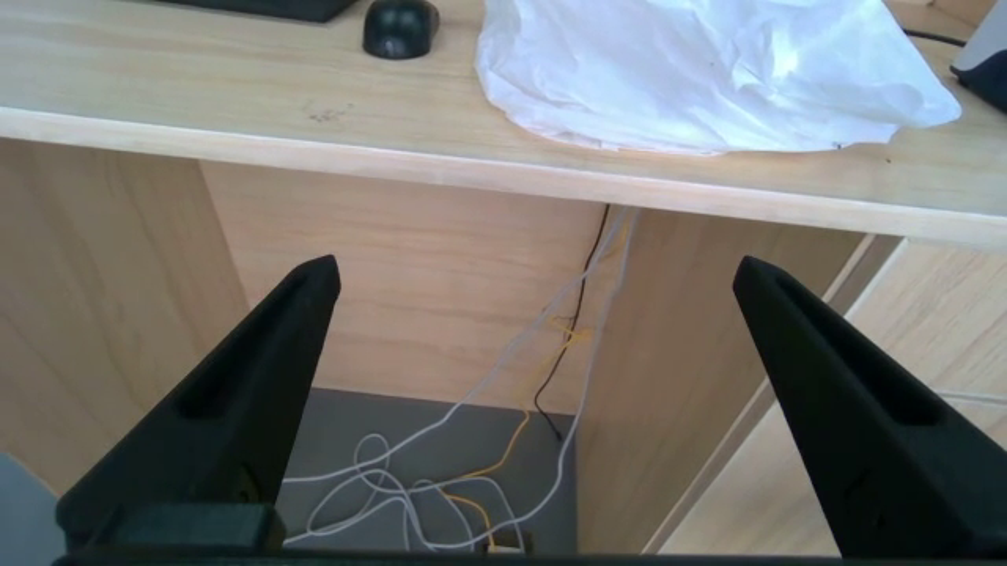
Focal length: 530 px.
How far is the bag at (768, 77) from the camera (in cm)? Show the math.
True size ≈ 23.4 cm
Edges: (480, 77), (933, 77)
Size in pixels = 933 - 480 = 453 px
Distance = focal length · true size / size in pixels = 530 · 23.4 / 453 = 27.4 cm
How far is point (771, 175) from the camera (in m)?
0.279
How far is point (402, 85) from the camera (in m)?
0.338
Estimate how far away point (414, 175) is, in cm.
26.8
